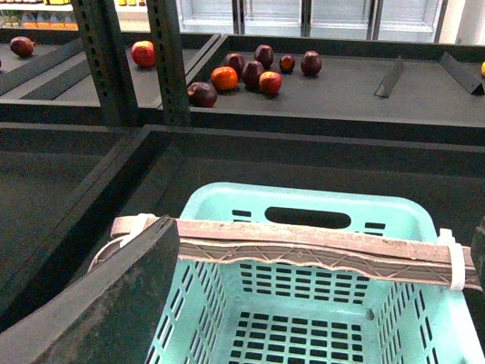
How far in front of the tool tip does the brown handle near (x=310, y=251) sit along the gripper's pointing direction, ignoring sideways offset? Approximately 9.0 centimetres.
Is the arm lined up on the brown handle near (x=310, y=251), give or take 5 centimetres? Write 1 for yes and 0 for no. 0
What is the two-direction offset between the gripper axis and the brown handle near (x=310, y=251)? 0.4 centimetres right and 10.2 centimetres down.
